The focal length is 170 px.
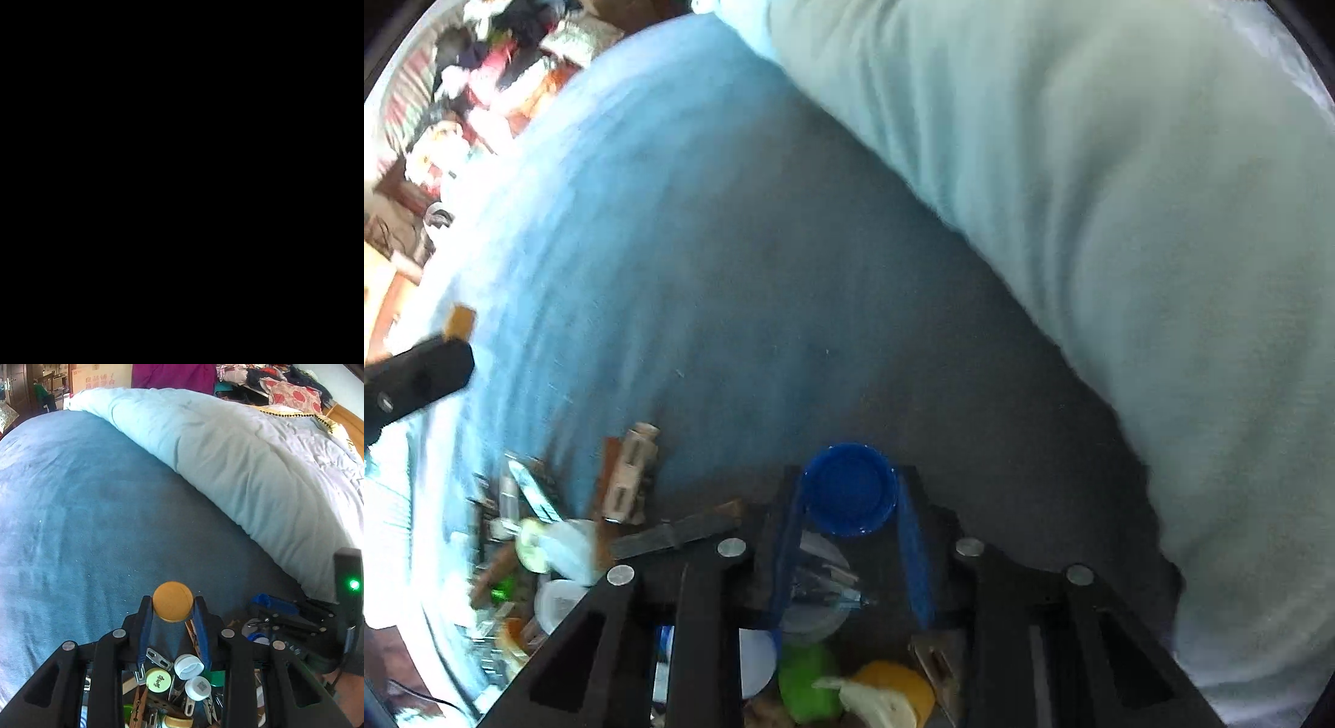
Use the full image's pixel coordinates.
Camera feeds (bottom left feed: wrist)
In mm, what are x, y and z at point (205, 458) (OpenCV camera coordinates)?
(39, -146, 259)

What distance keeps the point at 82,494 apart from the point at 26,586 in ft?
0.597

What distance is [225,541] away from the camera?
27.2 centimetres

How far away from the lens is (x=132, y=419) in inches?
12.51

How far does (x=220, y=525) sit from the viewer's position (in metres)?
0.286

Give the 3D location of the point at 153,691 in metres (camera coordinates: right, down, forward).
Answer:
(-0.030, 0.160, 0.137)

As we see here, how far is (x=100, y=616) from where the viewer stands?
0.176 m

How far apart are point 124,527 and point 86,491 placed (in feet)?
0.376

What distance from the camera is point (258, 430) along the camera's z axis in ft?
1.447

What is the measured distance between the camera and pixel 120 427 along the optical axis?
0.350 metres

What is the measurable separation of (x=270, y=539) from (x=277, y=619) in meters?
0.136

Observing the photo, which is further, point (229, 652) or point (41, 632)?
point (41, 632)

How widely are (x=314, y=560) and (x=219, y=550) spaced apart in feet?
0.507

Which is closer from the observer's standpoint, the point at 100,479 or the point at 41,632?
the point at 41,632

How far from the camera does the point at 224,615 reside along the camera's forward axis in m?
0.213

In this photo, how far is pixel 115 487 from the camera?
0.914 feet

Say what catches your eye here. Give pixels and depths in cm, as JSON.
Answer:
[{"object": "orange round cap", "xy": [172, 597], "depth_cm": 11.3}, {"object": "rolled pale quilt", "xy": [255, 475], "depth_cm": 23.1}, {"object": "pale green disc", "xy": [158, 679], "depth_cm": 14.6}, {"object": "blue bedsheet", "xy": [74, 518], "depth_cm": 23.2}]

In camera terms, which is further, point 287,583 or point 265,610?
point 287,583
